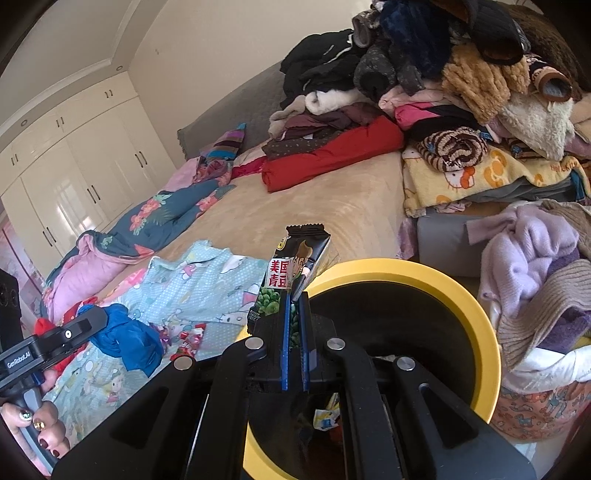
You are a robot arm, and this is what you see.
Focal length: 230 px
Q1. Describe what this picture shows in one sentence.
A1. A black gripper holds a small snack packet over a yellow-rimmed bin in a bedroom, with piles of clothes and blankets on a bed and white cupboards behind.

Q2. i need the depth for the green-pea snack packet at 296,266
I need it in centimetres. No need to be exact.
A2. 13 centimetres

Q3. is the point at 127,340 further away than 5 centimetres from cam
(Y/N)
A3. Y

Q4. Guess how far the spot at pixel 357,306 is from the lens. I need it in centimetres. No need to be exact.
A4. 28 centimetres

